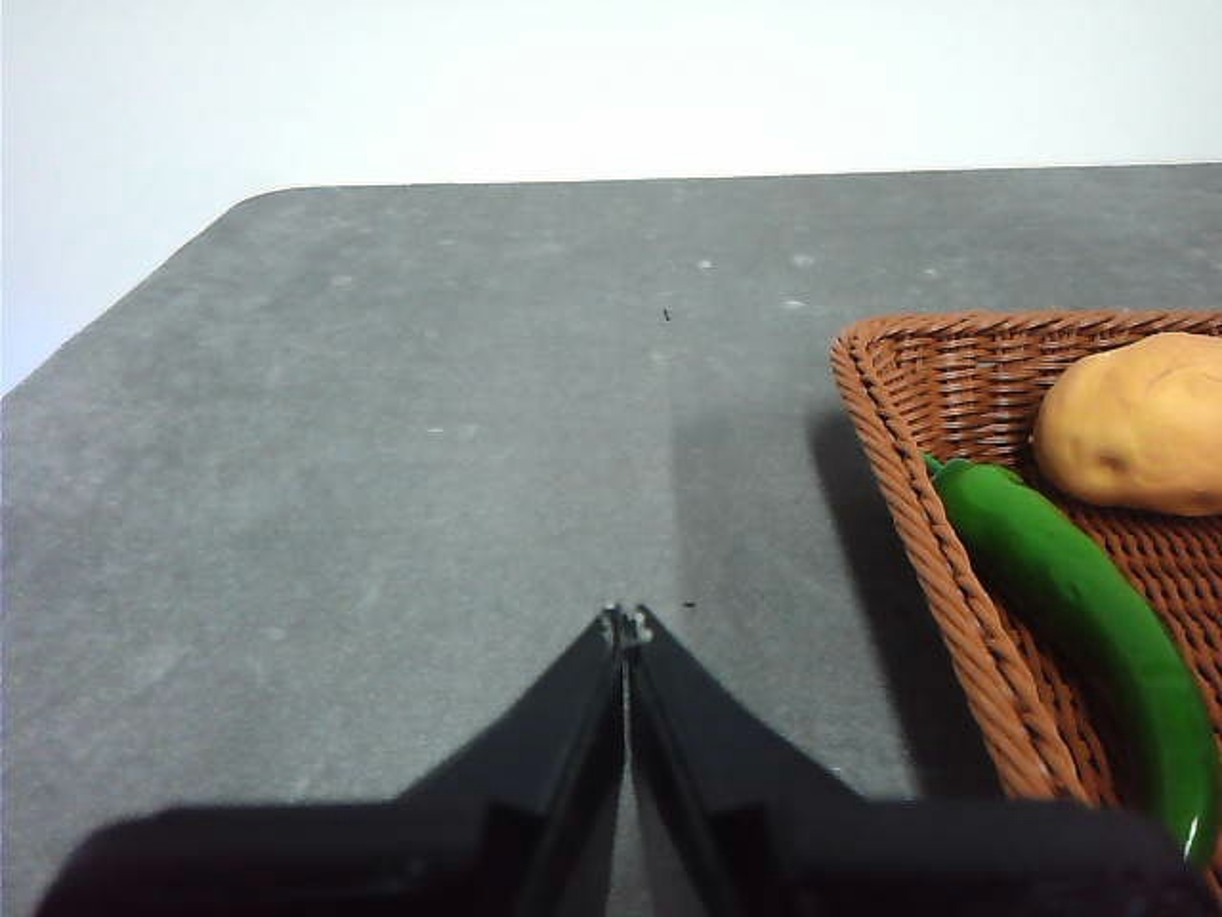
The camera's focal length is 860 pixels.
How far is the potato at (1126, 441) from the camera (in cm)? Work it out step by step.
Real size: about 5.6 cm
Opposite edges: (1126, 346), (1126, 505)
Size in pixels = 505 - 346 = 159 px
Depth = focal length * real size / size in pixels = 860 * 5.6 / 159 = 30.3 cm
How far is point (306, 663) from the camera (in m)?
0.288
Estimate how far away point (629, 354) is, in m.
0.473
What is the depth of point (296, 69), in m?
0.692
